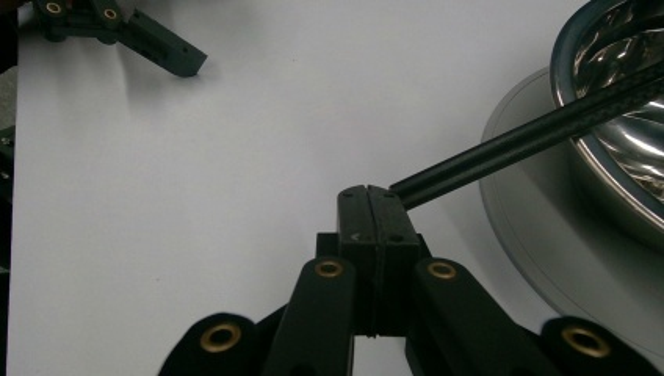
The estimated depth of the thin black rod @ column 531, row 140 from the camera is 8.8 cm.
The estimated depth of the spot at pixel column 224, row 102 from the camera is 19.7 cm.
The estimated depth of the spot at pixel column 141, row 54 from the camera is 19.0 cm.
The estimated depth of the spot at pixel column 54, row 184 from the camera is 18.0 cm.
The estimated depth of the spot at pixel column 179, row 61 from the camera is 19.3 cm.
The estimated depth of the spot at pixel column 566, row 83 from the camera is 11.7 cm.
